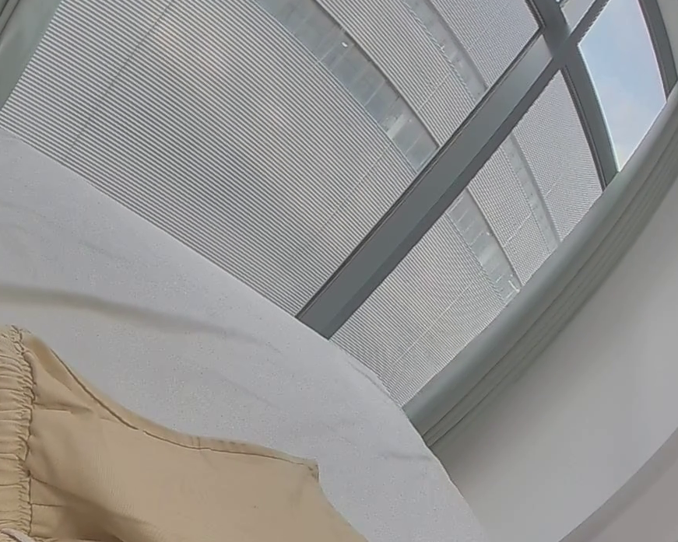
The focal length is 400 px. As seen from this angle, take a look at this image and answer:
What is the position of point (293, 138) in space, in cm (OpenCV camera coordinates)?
(-12.7, -42.8, 131.5)

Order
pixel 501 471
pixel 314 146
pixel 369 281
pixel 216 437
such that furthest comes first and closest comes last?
pixel 501 471
pixel 369 281
pixel 314 146
pixel 216 437

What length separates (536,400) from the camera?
201.6 cm

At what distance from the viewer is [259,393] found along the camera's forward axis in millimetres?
603

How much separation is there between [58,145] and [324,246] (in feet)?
3.182

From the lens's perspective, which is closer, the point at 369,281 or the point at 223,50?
the point at 223,50

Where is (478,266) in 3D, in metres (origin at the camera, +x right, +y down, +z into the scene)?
(0.606, -0.032, 1.836)

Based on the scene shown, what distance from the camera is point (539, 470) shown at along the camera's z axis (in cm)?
183.0

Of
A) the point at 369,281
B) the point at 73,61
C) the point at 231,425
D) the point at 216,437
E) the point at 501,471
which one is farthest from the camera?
the point at 501,471

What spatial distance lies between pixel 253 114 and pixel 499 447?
187.2 centimetres

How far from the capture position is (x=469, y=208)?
5.501 ft

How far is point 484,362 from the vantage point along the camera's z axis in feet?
6.313

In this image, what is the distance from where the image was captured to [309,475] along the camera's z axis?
502mm

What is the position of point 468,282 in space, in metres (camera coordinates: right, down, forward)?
(0.566, 0.039, 1.846)

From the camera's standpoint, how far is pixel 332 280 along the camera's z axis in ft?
5.285

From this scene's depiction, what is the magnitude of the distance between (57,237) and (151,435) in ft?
1.186

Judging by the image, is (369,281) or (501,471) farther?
(501,471)

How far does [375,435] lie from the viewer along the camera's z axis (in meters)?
0.938

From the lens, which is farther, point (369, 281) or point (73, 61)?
point (369, 281)

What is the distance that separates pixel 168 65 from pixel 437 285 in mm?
1286

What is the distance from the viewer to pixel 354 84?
1.344 m

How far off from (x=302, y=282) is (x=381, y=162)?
0.528 m

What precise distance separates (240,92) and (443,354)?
1433 mm
